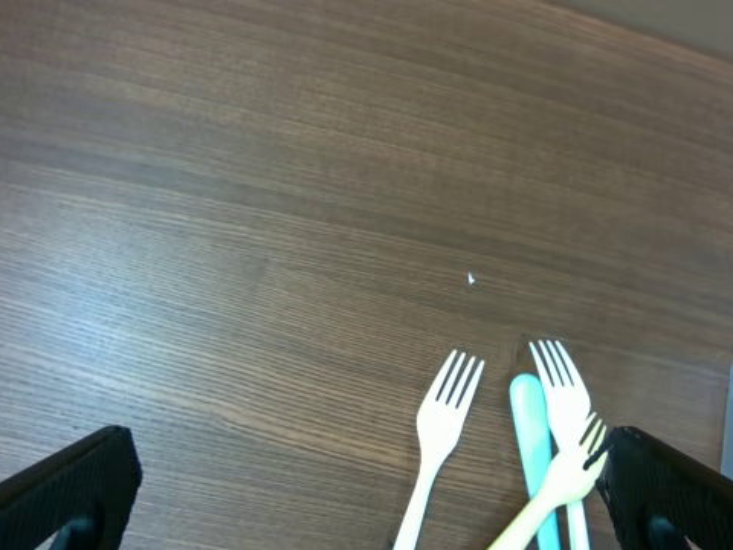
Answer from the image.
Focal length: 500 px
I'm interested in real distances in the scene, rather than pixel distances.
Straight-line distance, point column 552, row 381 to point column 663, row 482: 23.1 cm.
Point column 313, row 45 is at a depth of 36.5 cm.
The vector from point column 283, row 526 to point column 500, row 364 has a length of 15.4 cm.
